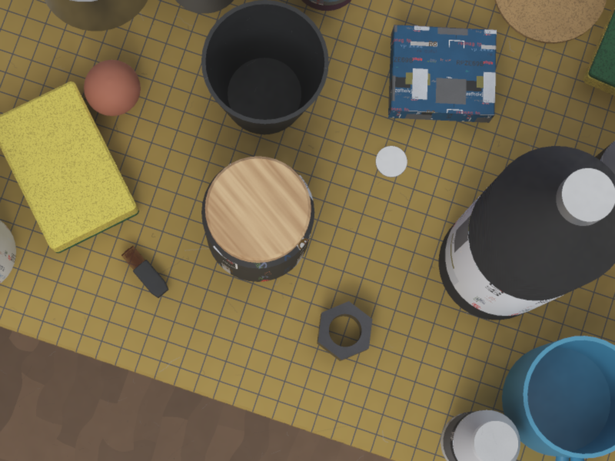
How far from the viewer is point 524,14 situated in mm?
1113

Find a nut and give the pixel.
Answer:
(353,314)

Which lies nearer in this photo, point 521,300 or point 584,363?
point 521,300

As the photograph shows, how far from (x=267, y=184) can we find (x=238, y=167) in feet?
0.075

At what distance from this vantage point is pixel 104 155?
1.058 m

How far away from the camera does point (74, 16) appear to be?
107.0cm

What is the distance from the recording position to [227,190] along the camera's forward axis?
974 millimetres

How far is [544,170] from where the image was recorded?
0.828 metres

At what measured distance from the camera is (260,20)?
103.4 cm

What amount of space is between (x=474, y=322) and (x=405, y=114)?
0.552 ft

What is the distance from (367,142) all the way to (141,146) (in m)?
0.175

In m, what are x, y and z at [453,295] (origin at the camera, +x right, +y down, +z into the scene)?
(0.110, 0.049, 1.068)

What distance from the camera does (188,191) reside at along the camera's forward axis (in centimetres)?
108.7

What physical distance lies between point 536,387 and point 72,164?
0.389 meters

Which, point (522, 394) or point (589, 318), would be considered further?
point (589, 318)

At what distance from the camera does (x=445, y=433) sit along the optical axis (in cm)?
104.5

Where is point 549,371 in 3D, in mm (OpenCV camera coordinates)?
(184, 107, 1072)

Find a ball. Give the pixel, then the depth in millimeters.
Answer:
(111, 87), 1054 millimeters
